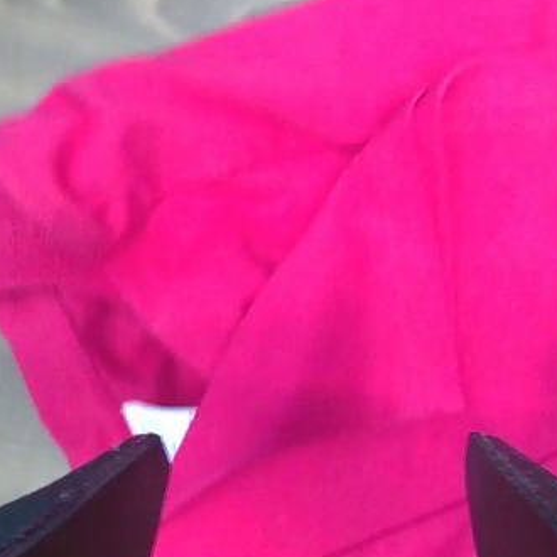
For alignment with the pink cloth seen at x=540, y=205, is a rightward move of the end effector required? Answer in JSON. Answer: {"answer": true}
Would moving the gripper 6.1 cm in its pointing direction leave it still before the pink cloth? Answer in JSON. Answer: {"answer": true}
